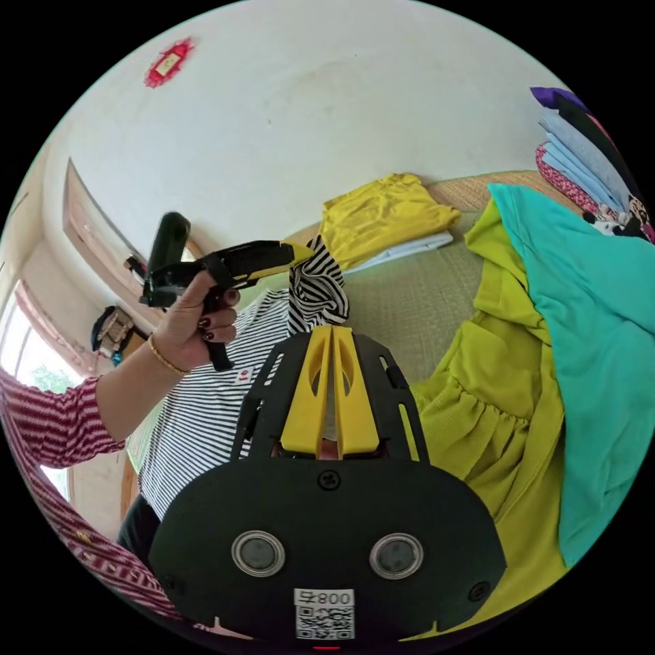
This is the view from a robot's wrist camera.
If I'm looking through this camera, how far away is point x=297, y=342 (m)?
0.102
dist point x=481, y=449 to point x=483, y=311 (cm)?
14.5
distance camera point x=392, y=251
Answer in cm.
30.1
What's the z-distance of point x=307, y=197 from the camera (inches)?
21.4
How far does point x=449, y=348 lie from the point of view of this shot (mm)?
168
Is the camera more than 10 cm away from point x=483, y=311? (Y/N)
Y
